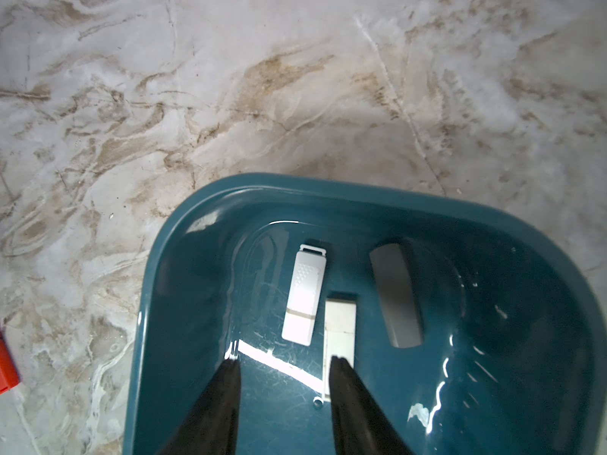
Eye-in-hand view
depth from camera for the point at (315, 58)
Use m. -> Roughly 0.16 m.
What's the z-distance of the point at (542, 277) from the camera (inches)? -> Roughly 4 in.
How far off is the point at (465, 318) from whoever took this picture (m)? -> Roughly 0.15 m.
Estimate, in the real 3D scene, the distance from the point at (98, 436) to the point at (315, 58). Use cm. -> Roughly 30 cm.
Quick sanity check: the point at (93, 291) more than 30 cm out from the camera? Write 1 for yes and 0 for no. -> 0
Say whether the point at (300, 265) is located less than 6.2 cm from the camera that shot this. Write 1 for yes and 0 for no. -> 0
